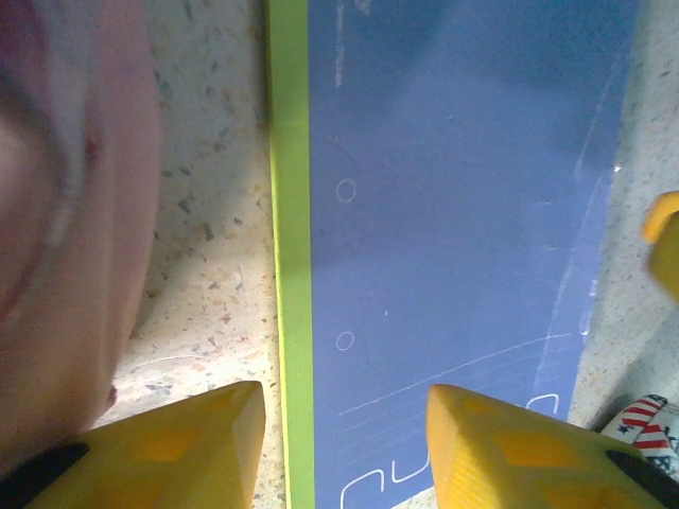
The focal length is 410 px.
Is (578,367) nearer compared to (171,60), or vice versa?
(171,60)

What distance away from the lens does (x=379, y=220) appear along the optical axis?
0.426ft

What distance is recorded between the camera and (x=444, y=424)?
0.078 m

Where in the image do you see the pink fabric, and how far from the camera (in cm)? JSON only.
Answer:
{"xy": [64, 212], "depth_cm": 8.7}

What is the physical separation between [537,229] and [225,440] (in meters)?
0.151

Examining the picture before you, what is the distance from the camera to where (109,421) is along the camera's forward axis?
0.343ft

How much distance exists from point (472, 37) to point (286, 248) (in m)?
0.088

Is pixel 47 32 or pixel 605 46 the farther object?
pixel 605 46

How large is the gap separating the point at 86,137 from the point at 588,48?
17.4 cm

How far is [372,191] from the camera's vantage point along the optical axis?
0.126 m

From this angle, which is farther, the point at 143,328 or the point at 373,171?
the point at 373,171

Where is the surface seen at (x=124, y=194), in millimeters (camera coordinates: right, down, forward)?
(-49, -13, 93)

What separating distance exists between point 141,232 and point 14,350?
3.4 centimetres

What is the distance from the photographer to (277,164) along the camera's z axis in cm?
10.8

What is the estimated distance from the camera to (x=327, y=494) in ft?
0.496

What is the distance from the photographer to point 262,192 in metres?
0.109

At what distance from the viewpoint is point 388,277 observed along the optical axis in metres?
0.138

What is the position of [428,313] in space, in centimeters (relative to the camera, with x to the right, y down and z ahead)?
(3.3, 2.2, 15.2)
